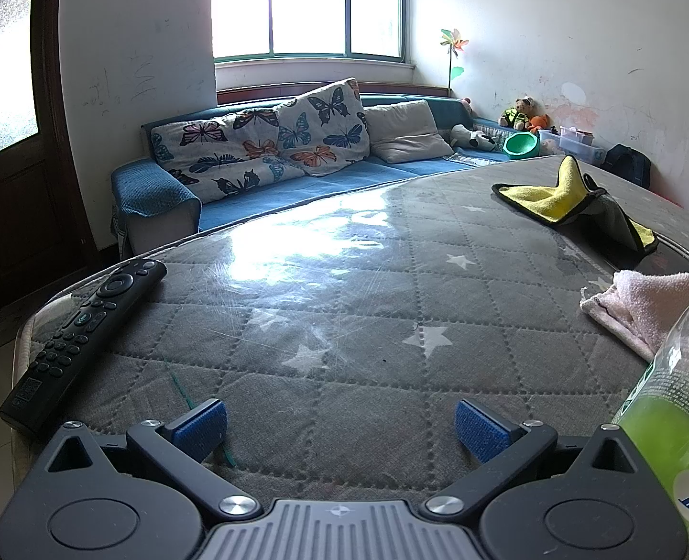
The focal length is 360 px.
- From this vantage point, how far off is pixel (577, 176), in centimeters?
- 46 cm
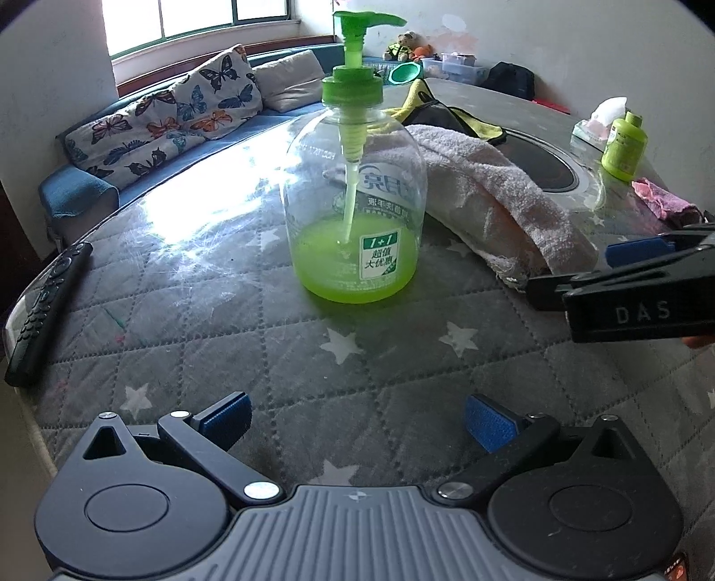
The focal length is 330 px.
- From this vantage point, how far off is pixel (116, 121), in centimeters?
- 98 cm
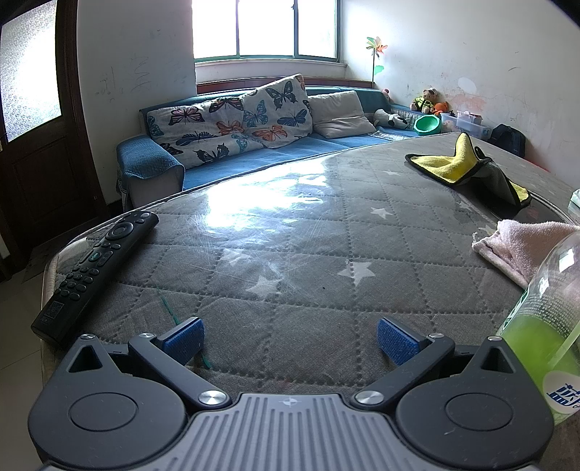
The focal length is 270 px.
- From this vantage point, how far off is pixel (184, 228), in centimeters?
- 25 cm
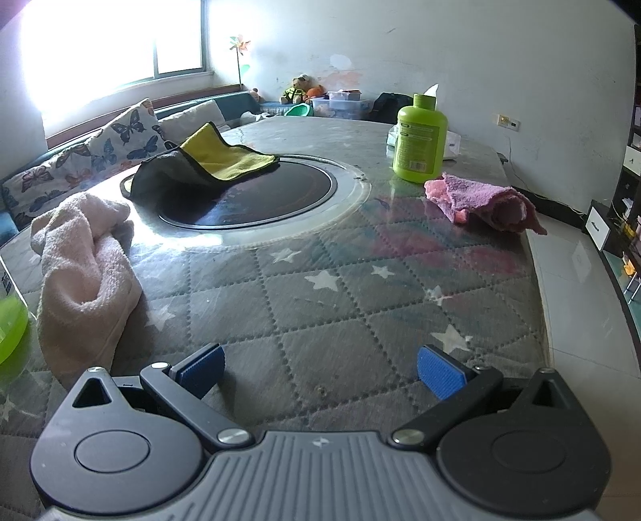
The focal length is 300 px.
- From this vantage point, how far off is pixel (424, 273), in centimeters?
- 21 cm
